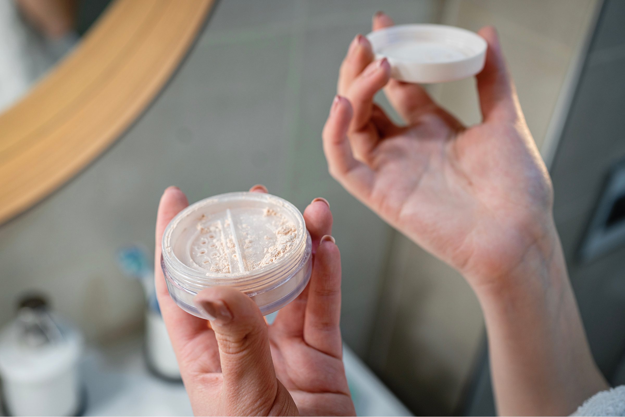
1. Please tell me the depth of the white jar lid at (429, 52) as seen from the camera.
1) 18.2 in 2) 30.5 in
1
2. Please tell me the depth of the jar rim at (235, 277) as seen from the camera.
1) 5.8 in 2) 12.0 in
2
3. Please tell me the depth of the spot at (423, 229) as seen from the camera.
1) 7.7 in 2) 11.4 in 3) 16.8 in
3
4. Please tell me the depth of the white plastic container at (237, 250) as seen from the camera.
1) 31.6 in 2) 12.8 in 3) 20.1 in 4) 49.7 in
2
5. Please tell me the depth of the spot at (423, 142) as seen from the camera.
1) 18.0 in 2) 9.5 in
1
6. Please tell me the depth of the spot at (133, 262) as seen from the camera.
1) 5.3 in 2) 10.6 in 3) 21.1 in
3
